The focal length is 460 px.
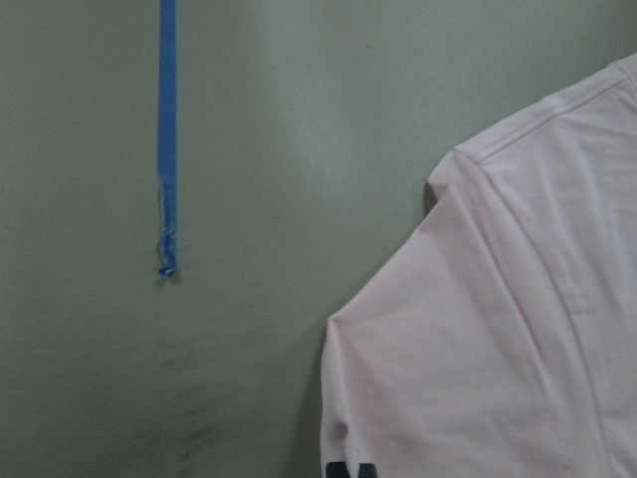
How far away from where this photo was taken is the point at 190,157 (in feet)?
0.798

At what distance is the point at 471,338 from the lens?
0.695ft

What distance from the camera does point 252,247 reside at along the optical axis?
8.86 inches

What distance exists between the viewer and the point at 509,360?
8.22 inches

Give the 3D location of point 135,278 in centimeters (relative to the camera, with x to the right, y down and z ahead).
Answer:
(-8.5, 1.7, 21.5)

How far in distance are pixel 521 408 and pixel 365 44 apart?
220 mm

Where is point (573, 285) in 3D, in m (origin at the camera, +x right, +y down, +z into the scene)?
(0.124, 0.021, 0.225)

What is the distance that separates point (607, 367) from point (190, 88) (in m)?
0.255

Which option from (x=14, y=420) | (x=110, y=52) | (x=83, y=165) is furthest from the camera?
(x=110, y=52)

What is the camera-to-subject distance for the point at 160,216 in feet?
0.748

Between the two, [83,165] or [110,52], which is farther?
[110,52]

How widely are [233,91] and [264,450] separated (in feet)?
0.617

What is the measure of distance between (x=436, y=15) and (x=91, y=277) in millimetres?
259

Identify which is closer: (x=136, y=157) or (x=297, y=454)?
(x=297, y=454)

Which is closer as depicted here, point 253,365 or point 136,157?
point 253,365

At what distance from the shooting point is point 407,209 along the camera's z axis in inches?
9.42

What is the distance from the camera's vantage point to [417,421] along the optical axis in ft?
0.644

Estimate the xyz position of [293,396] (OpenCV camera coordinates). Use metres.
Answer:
(-0.011, 0.066, 0.198)

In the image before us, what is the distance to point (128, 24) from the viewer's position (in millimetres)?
280

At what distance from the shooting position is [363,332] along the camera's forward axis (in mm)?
211

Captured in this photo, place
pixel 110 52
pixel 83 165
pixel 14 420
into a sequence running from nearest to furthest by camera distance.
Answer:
pixel 14 420 < pixel 83 165 < pixel 110 52

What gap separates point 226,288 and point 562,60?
9.88 inches

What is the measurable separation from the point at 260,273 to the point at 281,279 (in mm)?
10
